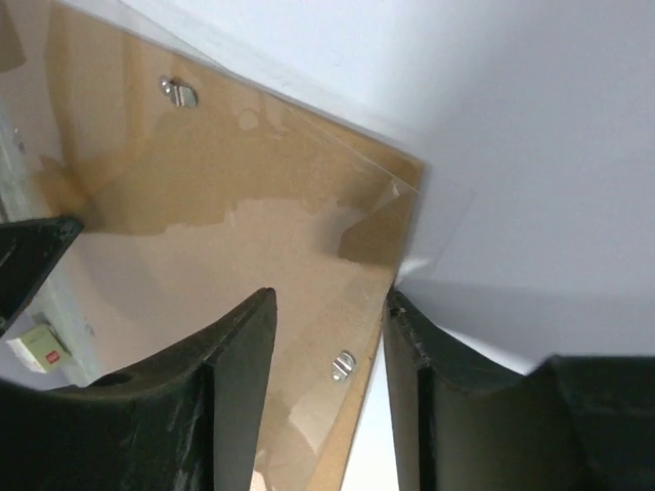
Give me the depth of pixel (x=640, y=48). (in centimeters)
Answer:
7.8 centimeters
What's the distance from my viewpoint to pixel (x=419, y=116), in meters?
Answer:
0.113 meters
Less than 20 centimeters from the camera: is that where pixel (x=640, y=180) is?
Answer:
yes
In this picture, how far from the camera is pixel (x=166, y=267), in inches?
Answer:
9.9 inches
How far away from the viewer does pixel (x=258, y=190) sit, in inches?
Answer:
6.6 inches
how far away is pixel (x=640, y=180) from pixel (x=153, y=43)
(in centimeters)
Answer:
16.7 centimeters
